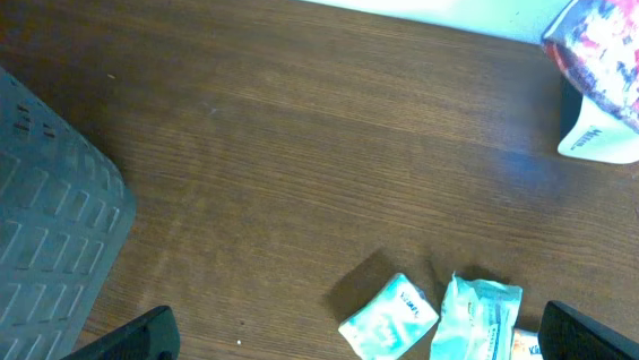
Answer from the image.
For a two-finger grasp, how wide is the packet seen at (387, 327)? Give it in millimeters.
Around 52 mm across.
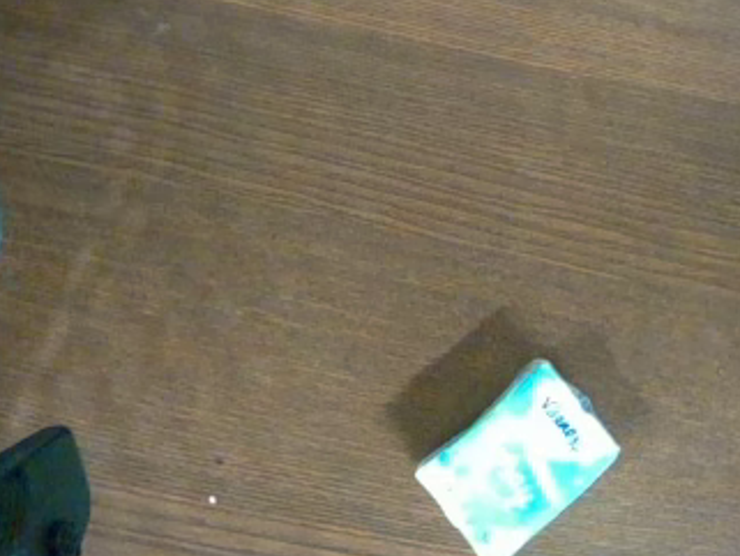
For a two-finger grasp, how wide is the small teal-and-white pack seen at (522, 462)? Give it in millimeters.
Around 51 mm across.
